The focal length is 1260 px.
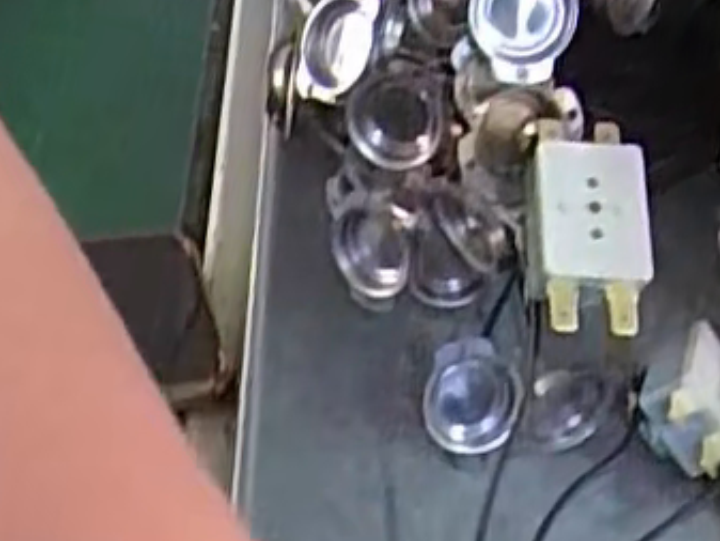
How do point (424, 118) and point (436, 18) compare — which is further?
point (436, 18)

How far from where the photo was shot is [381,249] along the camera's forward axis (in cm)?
38.1

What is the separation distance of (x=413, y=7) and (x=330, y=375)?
0.122 metres

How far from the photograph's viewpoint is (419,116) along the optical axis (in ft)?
1.196

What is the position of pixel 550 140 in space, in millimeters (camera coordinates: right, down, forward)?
(50, -35, 334)

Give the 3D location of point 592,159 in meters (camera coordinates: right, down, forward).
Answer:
(0.061, -0.029, 0.328)

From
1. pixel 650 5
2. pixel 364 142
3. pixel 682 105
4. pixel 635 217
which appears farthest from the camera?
pixel 682 105

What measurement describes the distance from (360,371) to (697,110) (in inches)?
7.09

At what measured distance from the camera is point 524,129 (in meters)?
0.346

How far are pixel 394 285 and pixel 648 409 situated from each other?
0.284 feet

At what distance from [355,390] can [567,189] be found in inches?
3.39

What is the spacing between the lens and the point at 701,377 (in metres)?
0.343

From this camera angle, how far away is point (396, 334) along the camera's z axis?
38.2 centimetres

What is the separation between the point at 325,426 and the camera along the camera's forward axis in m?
0.352

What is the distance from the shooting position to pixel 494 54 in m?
0.348

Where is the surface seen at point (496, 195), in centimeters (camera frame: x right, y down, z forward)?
(3.9, -2.1, 35.8)

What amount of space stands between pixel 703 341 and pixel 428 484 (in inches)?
3.51

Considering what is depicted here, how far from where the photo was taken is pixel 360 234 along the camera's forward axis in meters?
0.383

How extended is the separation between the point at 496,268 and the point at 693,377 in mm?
71

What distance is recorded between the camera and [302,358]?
1.222ft

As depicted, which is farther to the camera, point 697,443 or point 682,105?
point 682,105

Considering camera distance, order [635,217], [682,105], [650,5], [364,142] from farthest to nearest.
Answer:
[682,105]
[650,5]
[364,142]
[635,217]

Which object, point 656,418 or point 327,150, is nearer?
point 656,418
